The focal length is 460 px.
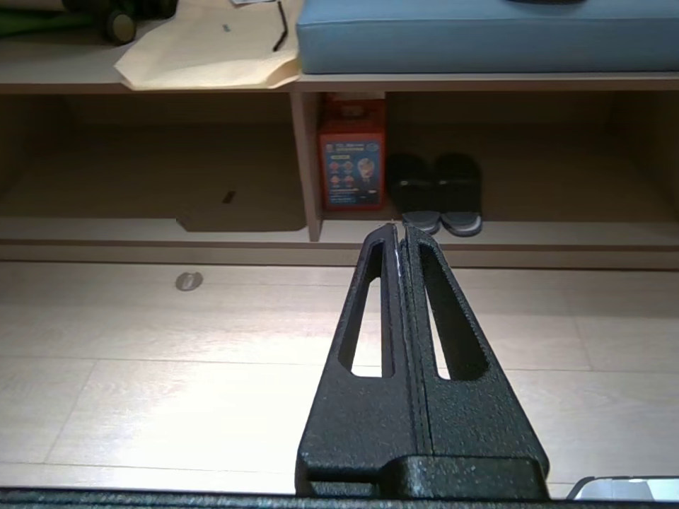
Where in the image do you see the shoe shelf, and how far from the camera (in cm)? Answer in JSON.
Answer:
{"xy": [541, 235], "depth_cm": 95.8}

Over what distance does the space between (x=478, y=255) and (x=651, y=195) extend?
44.5 cm

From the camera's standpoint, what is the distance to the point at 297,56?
2.488 ft

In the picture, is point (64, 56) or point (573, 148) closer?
point (64, 56)

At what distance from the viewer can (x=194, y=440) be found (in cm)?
76.7

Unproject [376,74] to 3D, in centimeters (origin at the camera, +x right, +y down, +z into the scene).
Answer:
(6.1, -29.3, 74.8)

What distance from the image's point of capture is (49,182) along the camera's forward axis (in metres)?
1.20

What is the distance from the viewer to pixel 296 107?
0.78m

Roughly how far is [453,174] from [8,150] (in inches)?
43.22

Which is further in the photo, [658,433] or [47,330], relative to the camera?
[47,330]

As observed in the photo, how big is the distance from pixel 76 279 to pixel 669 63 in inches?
47.78

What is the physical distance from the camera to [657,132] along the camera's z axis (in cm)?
104.1

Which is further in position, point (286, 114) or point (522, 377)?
point (286, 114)

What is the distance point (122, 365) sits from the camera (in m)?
0.88

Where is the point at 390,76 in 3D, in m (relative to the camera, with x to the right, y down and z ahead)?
(0.082, -0.287, 0.741)

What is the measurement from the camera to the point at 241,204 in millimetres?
1084

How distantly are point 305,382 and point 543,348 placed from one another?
0.45m

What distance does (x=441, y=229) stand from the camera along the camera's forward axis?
982 millimetres
